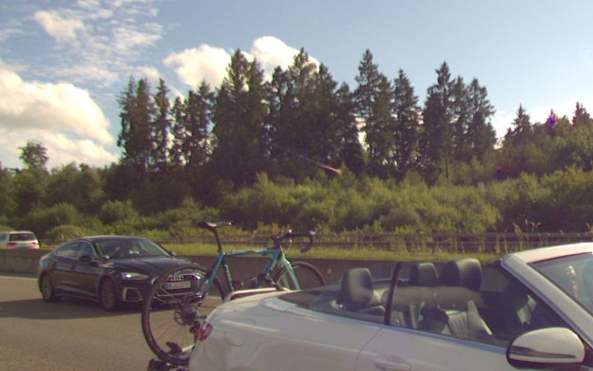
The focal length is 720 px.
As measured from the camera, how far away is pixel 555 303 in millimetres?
4164

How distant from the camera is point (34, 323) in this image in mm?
12876

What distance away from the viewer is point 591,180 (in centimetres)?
3581

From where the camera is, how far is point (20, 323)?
43.2ft

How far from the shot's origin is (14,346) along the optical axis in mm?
10430

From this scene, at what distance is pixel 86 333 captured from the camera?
11.3 m

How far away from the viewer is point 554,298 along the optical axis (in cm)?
423

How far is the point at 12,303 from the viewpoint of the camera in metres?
17.0
